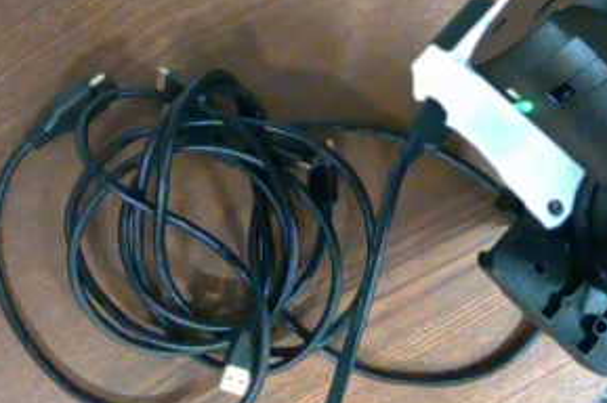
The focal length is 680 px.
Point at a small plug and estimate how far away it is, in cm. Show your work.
Position in the image: (59, 122)
Edges: (34, 147), (100, 74)
Size in the image = sqrt((100 - 34)^2 + (147 - 74)^2) = 98 px
Real size: about 4.9 cm
Distance = focal length * real size / size in the image = 680 * 4.9 / 98 = 34.0 cm
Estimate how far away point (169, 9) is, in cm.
34.5
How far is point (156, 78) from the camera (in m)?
0.35
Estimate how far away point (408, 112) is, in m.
0.35
